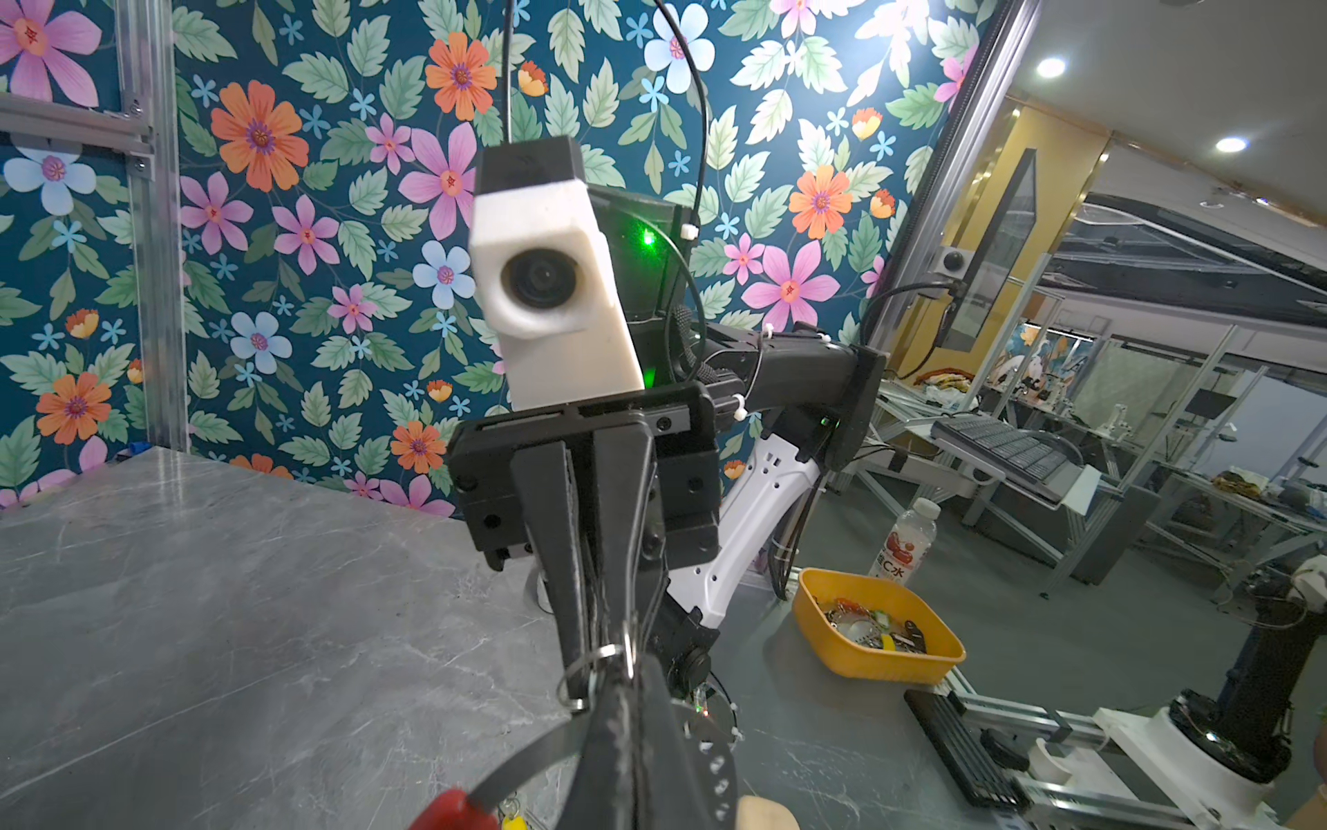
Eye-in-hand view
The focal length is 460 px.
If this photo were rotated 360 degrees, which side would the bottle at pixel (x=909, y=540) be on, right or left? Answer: right
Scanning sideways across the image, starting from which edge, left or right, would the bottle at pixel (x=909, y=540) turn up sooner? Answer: right
